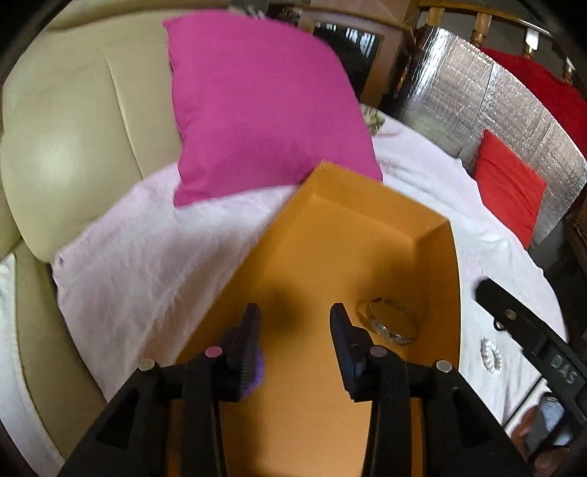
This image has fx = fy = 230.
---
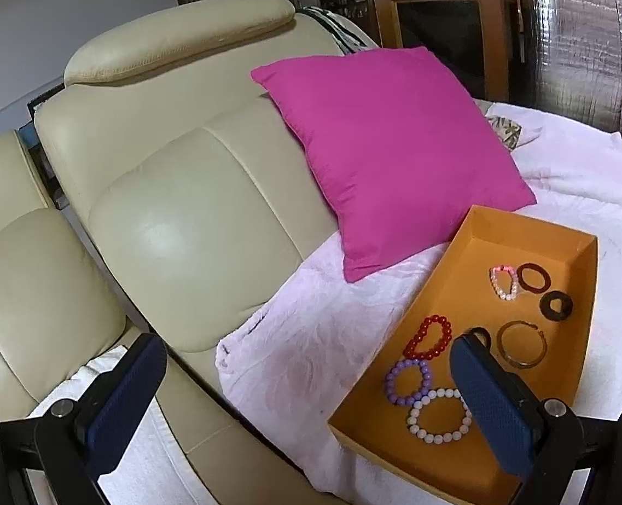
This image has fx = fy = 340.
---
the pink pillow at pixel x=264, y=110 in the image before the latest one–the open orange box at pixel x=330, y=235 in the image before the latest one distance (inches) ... 7
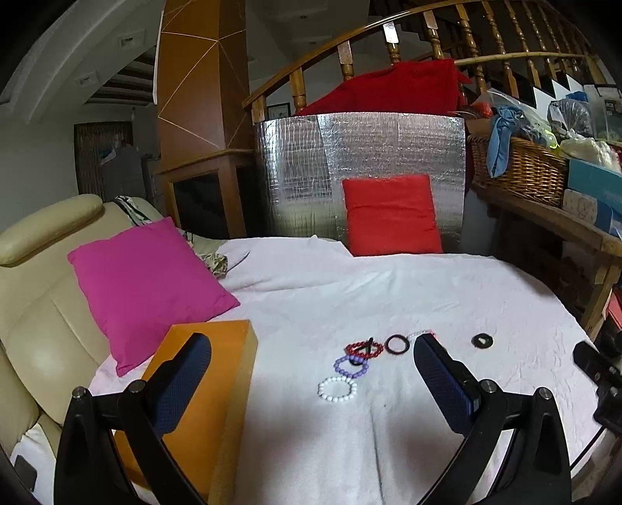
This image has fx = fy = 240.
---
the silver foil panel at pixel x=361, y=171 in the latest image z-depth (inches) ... 40
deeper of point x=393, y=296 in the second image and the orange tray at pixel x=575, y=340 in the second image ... point x=393, y=296 in the second image
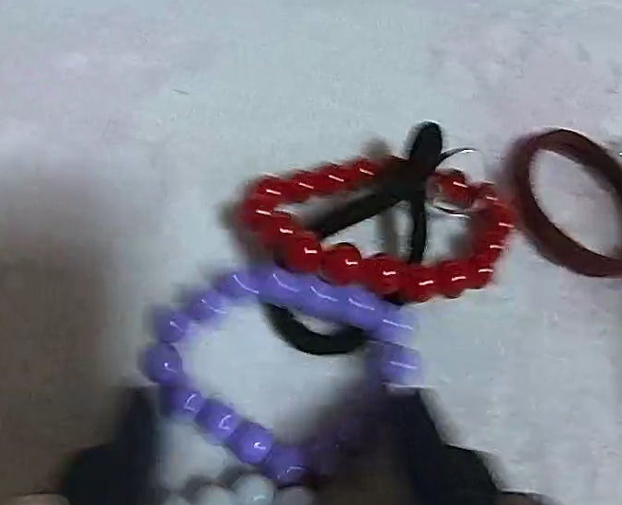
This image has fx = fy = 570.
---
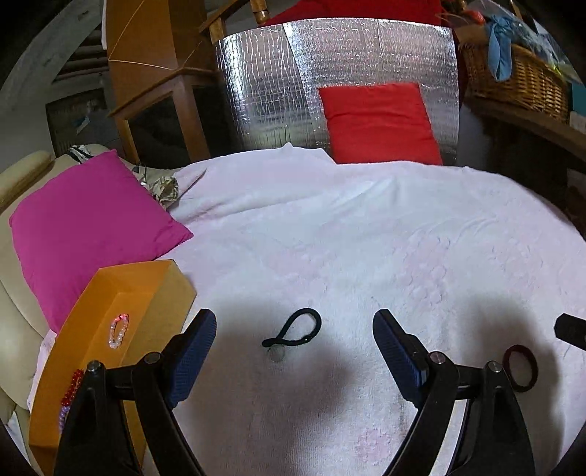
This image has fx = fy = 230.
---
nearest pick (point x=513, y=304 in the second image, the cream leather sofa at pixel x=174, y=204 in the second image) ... point x=513, y=304 in the second image
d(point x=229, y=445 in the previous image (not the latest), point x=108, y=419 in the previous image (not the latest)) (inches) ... 1
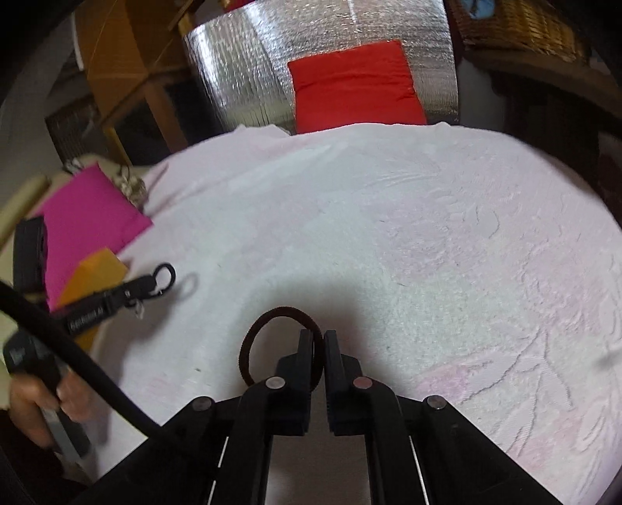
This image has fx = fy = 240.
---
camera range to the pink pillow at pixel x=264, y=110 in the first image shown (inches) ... 10
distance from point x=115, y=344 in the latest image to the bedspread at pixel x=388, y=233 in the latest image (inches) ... 14
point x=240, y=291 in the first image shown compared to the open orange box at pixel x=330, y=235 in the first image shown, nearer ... point x=240, y=291 in the first image shown
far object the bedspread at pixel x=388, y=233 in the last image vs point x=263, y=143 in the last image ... point x=263, y=143 in the last image
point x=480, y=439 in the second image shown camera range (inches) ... 10
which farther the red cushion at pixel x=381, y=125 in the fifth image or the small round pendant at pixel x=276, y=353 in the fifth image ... red cushion
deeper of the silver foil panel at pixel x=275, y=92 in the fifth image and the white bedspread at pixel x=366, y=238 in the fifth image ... silver foil panel
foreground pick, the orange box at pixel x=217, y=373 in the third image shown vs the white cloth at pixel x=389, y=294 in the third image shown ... orange box
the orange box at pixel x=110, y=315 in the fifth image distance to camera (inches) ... 11
